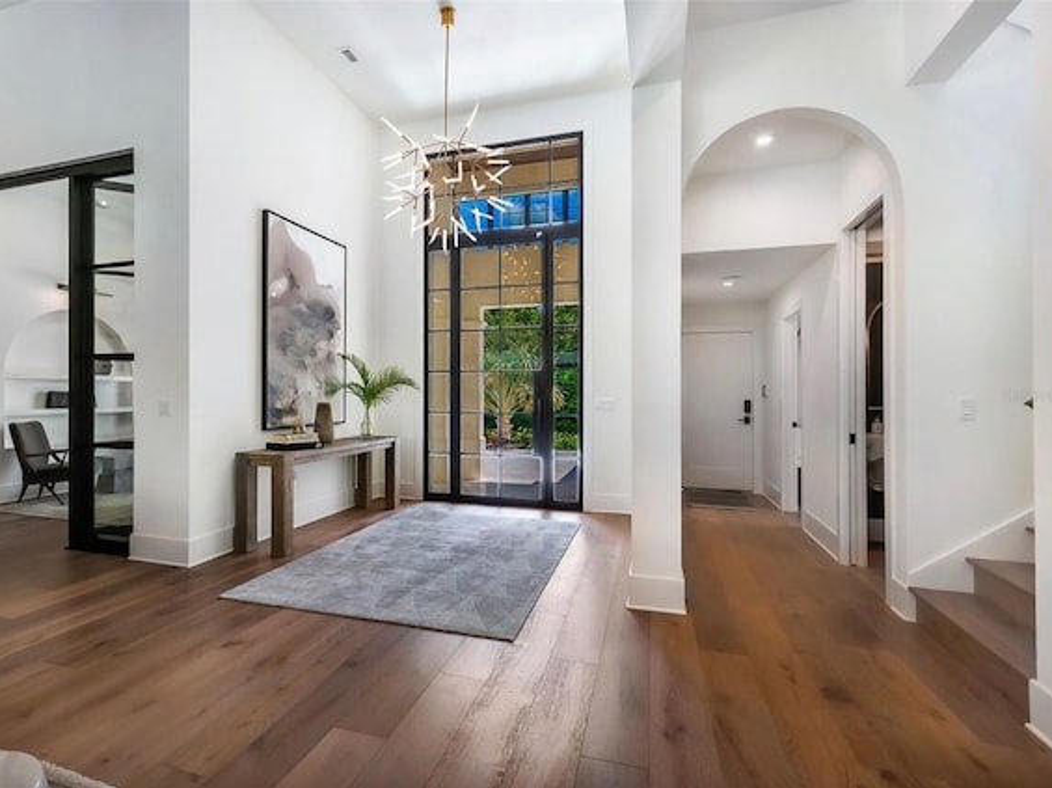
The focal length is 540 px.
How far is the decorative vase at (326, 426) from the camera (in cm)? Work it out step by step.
Endpoints: (323, 401), (325, 445)
Actual size ≈ 39.1 cm
Size in the image = √((325 − 323)² + (445 − 401)²) = 44 px
Distance = focal length × actual size / size in the image = 540 × 39.1 / 44 = 479.9 cm
